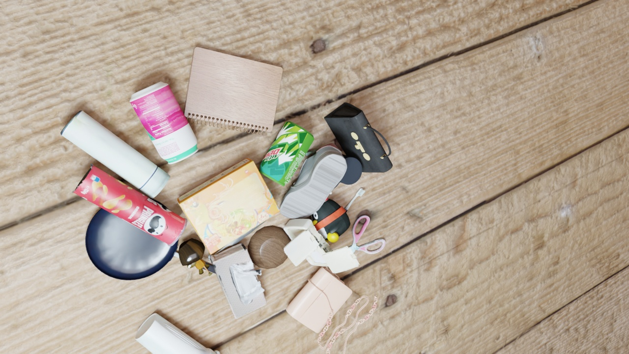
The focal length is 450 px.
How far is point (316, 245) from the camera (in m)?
1.057
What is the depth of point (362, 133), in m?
1.081
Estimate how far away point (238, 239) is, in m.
1.117
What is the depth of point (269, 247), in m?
1.148
